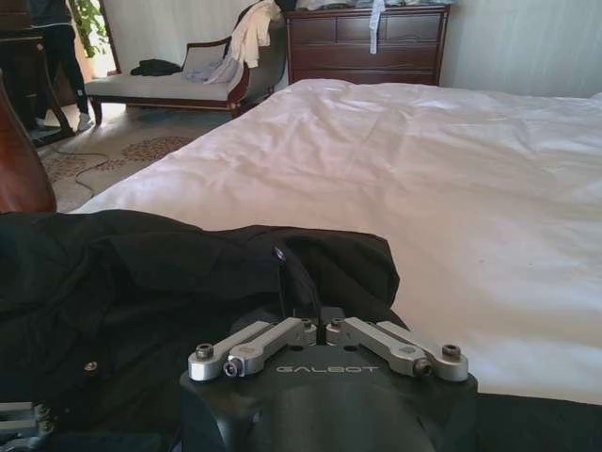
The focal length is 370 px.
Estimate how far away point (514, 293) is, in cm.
40.3
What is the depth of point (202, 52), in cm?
353.5
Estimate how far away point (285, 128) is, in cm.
96.0
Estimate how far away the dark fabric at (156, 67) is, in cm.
356.6
